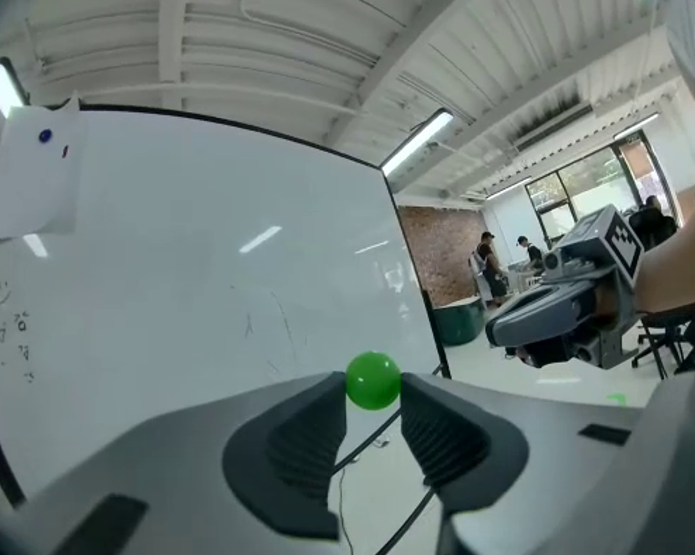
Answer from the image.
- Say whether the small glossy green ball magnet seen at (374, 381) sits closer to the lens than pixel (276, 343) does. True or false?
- true
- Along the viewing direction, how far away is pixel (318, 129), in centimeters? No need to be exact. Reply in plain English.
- Looking through the camera, pixel (318, 129) is about 211 centimeters away.
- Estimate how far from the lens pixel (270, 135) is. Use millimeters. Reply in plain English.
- Pixel (270, 135) sits 538 millimeters from the camera.
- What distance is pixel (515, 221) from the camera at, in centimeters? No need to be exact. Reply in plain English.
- The range from the camera to pixel (515, 221) is 446 centimeters.
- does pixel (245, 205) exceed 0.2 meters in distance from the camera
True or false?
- true
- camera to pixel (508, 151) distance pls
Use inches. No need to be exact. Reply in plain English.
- Pixel (508, 151) is at a depth of 124 inches.
